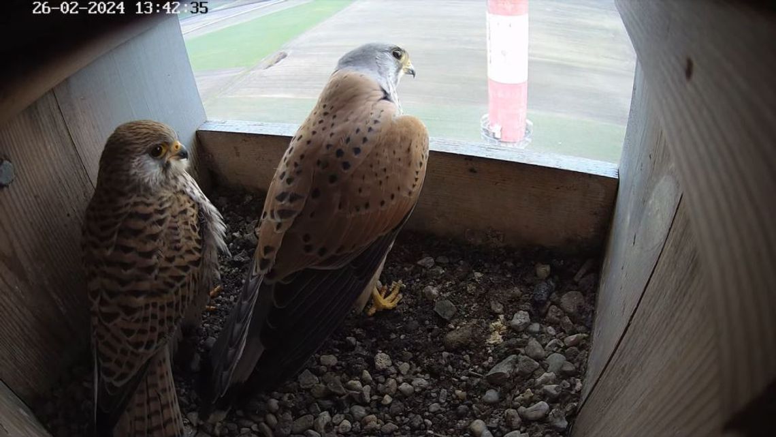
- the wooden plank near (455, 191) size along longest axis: 37.3 centimeters
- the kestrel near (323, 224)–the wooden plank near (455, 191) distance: 15.9 centimeters
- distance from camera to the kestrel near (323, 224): 52.8 centimeters
